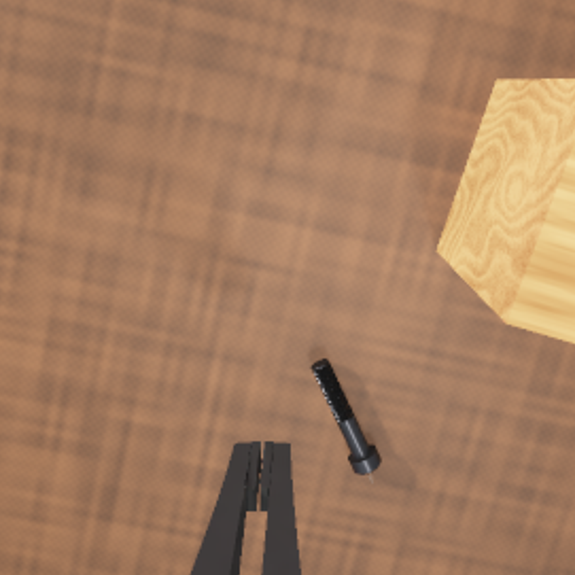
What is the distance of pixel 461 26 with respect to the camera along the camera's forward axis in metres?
0.200

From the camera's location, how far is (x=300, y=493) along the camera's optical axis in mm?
238

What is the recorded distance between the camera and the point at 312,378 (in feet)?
0.747

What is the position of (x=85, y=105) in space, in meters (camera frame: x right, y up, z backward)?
(-0.057, 0.051, -0.205)

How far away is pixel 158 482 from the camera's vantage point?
23.6 centimetres

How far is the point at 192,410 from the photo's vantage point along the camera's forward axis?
0.230m

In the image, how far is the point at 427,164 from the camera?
210 millimetres

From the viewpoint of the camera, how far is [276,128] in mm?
207

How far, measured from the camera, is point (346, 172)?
0.211m

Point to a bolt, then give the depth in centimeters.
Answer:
(346,421), 22.3 centimeters
